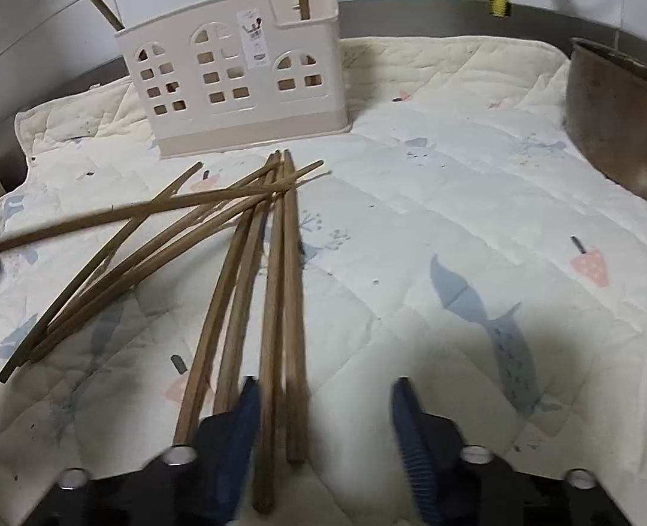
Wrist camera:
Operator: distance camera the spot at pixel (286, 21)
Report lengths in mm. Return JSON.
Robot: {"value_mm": 287}
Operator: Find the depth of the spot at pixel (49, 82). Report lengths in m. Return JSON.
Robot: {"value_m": 0.382}
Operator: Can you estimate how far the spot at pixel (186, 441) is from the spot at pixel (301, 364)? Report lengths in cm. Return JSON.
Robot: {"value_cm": 5.9}
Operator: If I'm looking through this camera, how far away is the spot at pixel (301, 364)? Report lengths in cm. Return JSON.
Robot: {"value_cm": 15.1}
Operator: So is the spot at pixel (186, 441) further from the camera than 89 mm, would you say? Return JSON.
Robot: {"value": true}
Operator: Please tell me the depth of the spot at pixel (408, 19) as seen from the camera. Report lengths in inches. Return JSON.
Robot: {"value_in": 13.4}
